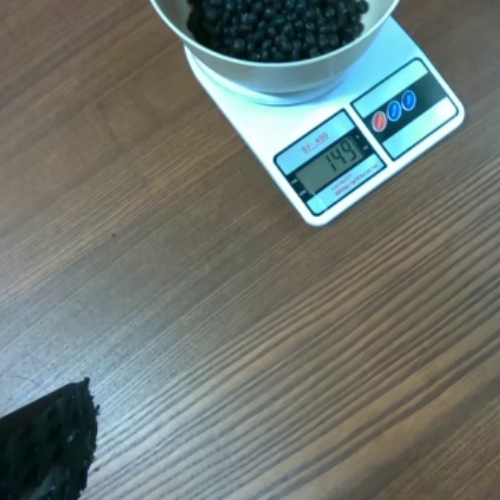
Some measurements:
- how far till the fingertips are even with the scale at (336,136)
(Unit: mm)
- 268 millimeters
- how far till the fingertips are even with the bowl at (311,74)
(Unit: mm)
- 224 millimeters
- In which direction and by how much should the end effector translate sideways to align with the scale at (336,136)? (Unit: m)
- Right by 0.015 meters
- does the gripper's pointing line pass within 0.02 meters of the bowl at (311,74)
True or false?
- False
